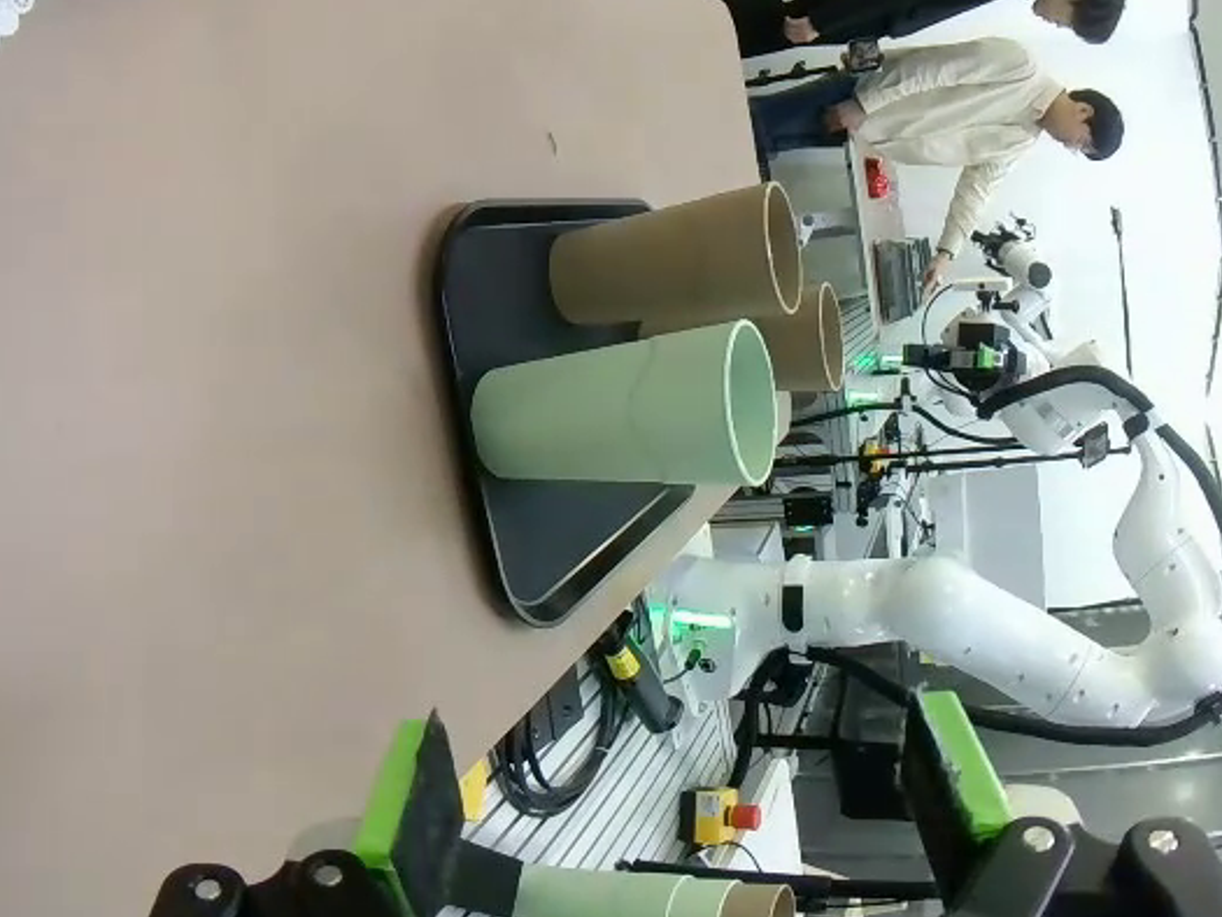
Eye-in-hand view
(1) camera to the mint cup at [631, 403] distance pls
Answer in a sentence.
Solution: I'd estimate 0.420m.
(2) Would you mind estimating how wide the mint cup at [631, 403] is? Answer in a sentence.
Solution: I'd say 0.073m.
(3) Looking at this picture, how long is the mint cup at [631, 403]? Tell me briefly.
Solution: Around 0.173m, longest side.
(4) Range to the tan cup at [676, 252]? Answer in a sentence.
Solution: I'd estimate 0.515m.
